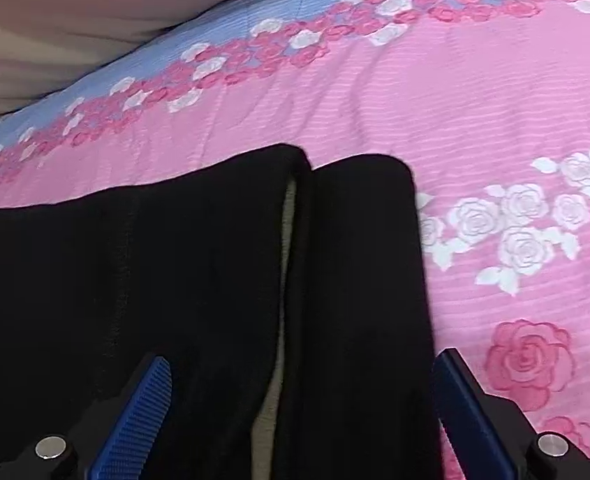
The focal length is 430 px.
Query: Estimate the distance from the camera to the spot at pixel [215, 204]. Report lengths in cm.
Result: 17.6 centimetres
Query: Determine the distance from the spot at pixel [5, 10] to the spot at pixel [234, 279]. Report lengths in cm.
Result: 54.5 centimetres
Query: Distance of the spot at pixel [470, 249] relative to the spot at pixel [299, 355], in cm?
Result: 9.4 centimetres
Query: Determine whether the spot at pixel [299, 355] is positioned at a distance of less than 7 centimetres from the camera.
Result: no
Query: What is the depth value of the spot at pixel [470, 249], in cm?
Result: 18.6 centimetres
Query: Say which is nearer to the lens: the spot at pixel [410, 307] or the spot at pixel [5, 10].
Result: the spot at pixel [410, 307]
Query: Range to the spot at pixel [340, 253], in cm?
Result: 17.2 centimetres
